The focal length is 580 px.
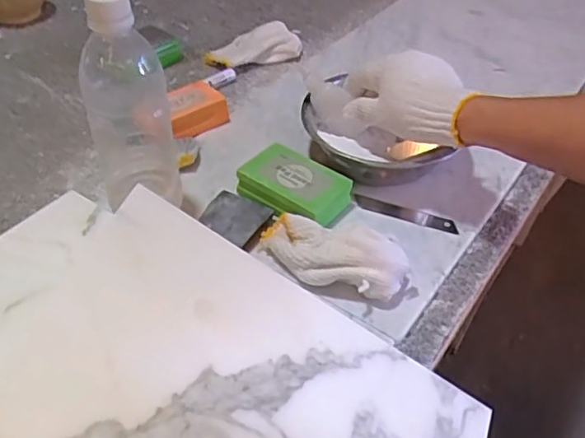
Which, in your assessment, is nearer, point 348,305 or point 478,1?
point 348,305

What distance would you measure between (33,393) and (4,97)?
495mm

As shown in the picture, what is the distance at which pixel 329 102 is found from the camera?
1.906 feet

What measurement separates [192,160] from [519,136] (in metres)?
0.304

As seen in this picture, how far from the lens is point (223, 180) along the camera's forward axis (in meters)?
0.574

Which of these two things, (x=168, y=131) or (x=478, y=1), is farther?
(x=478, y=1)

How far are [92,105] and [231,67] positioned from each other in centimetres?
31.4

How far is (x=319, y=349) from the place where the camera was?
38.9 cm

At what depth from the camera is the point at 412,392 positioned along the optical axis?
1.342 feet

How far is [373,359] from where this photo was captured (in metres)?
0.405

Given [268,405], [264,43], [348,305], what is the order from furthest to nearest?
[264,43]
[348,305]
[268,405]

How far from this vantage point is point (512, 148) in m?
0.454

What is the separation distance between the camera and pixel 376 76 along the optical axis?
0.524m

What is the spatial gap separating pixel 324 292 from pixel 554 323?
1.049 meters

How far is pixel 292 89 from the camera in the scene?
0.700 meters

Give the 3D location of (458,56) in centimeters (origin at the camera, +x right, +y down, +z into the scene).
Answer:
(21.9, -21.4, 76.5)

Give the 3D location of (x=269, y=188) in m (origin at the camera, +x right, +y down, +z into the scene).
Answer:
(-0.021, -0.027, 0.527)

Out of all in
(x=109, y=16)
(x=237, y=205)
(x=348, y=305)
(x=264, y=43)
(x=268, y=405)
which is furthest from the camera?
(x=264, y=43)

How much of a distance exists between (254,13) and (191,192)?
16.24 inches

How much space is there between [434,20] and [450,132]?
42.0cm

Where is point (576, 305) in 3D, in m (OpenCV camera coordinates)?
(0.681, 0.209, 1.394)

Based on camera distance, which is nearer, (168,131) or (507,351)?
(168,131)

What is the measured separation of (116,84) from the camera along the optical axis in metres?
0.441
